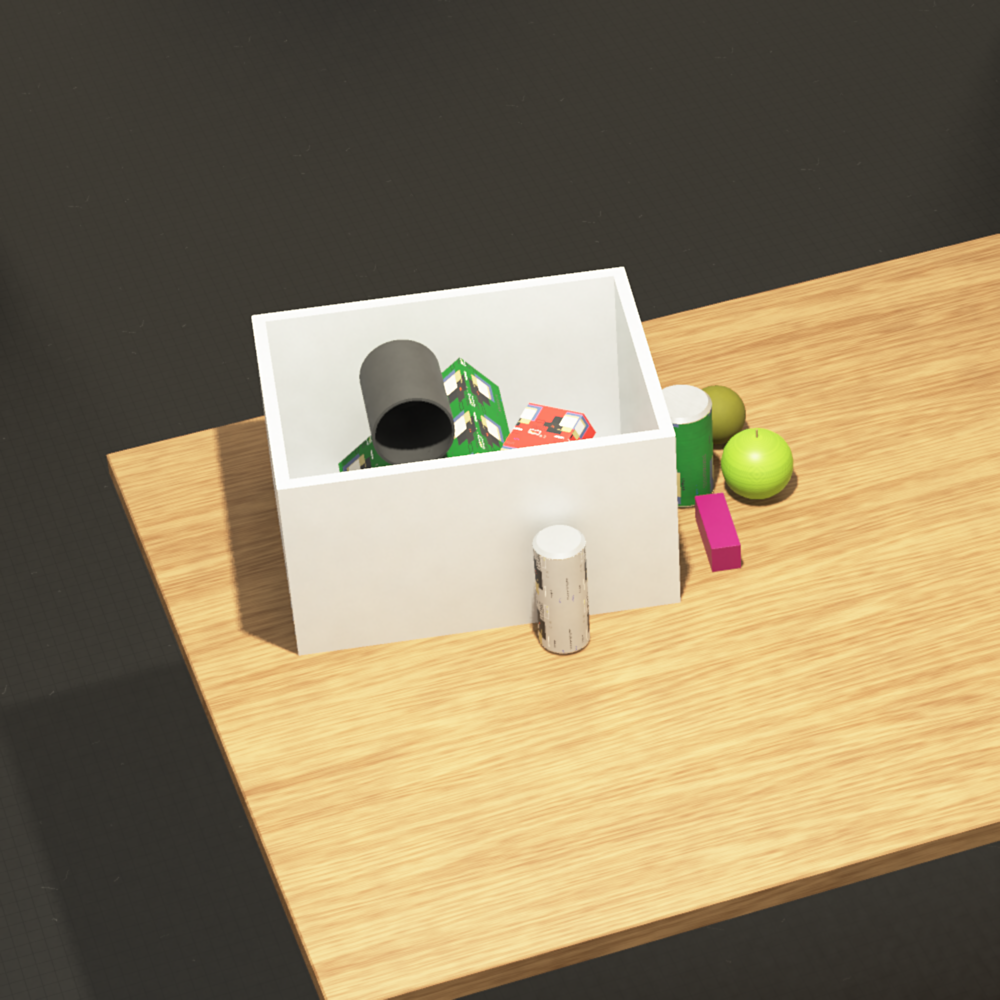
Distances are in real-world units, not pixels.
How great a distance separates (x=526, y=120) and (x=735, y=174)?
0.375 metres

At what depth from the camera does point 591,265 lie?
196.12 inches

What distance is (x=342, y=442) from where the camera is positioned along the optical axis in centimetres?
360.4

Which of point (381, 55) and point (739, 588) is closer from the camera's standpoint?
point (739, 588)

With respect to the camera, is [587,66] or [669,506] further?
[587,66]

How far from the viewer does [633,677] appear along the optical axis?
3.348 metres

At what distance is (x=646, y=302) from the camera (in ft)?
16.072

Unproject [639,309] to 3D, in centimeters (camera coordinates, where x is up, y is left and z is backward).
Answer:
(28.2, -20.7, -488.6)

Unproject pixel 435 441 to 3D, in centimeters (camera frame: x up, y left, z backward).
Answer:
(6.0, 6.6, -337.4)

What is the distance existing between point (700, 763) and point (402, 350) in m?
0.527

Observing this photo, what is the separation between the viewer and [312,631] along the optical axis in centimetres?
338.7

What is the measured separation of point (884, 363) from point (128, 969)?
1141 millimetres

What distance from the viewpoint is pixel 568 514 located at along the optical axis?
10.956ft

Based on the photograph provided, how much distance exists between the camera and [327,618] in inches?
133.03

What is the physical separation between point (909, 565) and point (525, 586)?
40.9 centimetres

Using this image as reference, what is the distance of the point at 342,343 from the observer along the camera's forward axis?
3522mm

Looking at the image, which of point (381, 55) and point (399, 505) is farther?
point (381, 55)

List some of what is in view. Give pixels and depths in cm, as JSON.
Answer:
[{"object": "can", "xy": [561, 589], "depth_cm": 332.3}]
